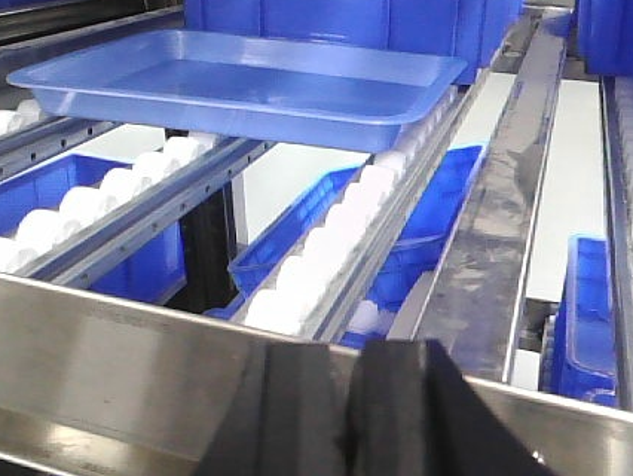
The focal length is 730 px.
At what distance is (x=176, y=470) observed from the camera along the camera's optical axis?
32.3cm

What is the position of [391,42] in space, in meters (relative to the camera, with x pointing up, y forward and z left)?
(0.202, 0.744, -0.077)

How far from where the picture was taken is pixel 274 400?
0.097 m

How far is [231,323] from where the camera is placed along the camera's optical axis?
28.8 centimetres

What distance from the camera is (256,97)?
2.086 ft

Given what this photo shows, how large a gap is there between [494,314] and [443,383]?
214 millimetres

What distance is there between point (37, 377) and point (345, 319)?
0.471 ft

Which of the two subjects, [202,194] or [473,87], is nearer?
[202,194]

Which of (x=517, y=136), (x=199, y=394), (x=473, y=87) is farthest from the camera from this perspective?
(x=473, y=87)

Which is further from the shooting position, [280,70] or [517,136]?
[280,70]

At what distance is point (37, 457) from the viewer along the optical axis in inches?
13.41

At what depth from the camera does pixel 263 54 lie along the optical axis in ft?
2.436

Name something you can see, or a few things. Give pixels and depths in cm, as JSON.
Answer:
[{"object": "blue tray", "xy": [238, 84], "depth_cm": 67.5}]

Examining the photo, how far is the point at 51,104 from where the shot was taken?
564mm

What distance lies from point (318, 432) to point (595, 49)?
777mm

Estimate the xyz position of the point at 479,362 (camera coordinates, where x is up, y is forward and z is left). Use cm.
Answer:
(-4.6, 27.7, -6.1)

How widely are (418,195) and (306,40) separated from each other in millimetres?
322

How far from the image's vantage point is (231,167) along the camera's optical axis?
572 mm
